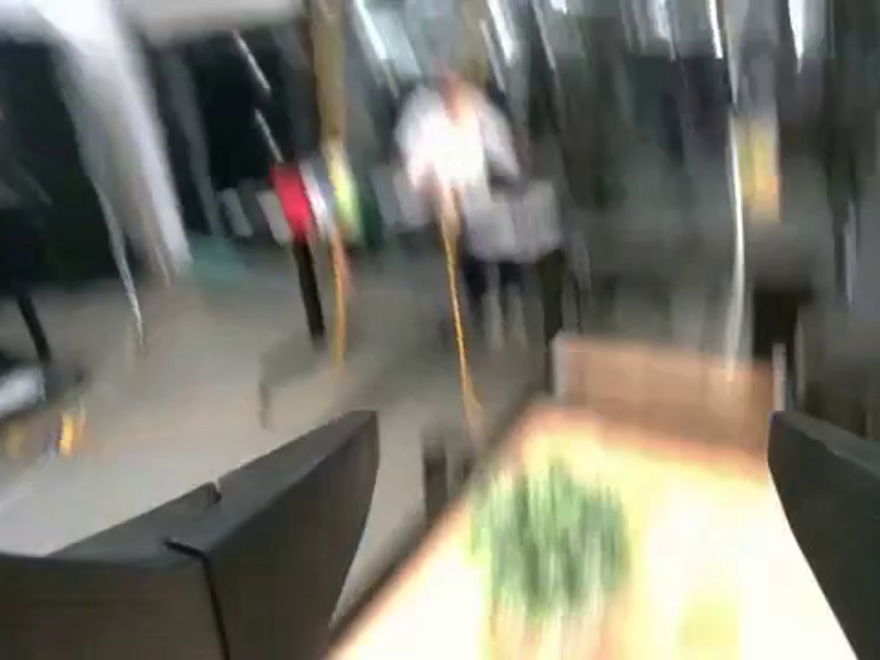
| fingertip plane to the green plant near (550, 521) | 25.9 cm |
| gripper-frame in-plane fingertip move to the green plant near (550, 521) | 1.9 cm to the right, then 21.7 cm down |
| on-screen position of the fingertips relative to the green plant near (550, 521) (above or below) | above |
